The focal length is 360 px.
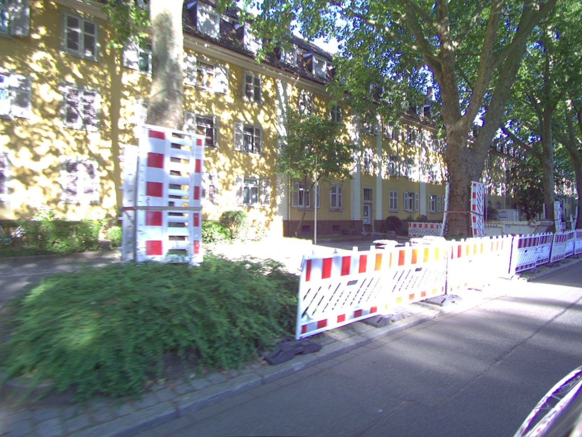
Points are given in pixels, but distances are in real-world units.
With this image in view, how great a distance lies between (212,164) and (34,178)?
318 inches

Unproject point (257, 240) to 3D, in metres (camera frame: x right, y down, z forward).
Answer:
(-1.69, 1.06, 17.90)

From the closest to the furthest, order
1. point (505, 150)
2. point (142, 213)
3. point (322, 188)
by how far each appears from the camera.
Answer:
point (142, 213) → point (322, 188) → point (505, 150)

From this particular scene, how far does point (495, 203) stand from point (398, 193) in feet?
81.8

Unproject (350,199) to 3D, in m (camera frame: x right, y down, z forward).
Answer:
(4.38, -1.41, 27.17)

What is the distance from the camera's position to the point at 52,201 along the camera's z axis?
45.3ft

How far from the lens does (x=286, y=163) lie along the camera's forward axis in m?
19.4

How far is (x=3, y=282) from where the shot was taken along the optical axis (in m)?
7.37

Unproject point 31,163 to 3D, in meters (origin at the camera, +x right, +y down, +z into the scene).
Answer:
(-10.00, -2.03, 13.31)

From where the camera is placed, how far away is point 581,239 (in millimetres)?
16056

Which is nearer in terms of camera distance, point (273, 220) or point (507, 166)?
point (273, 220)

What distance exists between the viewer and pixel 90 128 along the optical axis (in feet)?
48.2

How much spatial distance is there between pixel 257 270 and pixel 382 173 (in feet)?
72.9

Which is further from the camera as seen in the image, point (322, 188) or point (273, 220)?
point (322, 188)

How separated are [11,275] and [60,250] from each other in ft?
9.88

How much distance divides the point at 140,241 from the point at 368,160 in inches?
1002

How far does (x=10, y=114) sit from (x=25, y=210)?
345 centimetres

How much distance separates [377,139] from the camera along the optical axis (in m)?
29.4

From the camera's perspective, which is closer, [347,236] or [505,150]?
[347,236]

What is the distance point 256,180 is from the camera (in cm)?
2144

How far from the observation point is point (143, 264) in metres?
4.69

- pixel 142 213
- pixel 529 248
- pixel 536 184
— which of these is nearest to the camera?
pixel 142 213

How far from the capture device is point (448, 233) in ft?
43.2
